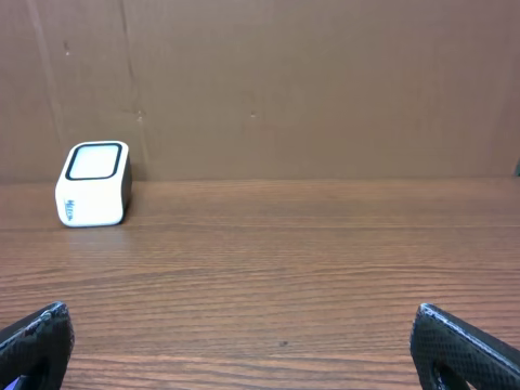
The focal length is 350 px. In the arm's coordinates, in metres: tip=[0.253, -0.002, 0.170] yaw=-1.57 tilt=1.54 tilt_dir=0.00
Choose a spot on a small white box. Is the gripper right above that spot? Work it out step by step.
Small white box: pixel (94, 183)
Going straight down, the gripper lands: below the image
Error right in the image ≈ -0.205 m
Error up in the image ≈ 0.369 m
Image right, in the arm's axes = (cos(yaw), sin(yaw)) = (cos(-1.57), sin(-1.57)) = (0.001, -1.000)
Image up, in the arm's axes = (-sin(yaw), cos(yaw)) = (1.000, 0.001)
Move = error right · image right + error up · image up = -0.205 · (0.001, -1.000) + 0.369 · (1.000, 0.001) = (0.369, 0.205) m
Target = tip + move = (0.253, -0.002) + (0.369, 0.205) = (0.622, 0.203) m
Distance to move = √(0.369² + 0.205²) = 0.422 m
Lined up (within 0.02 m)? 0.422 ≥ 0.02, so no
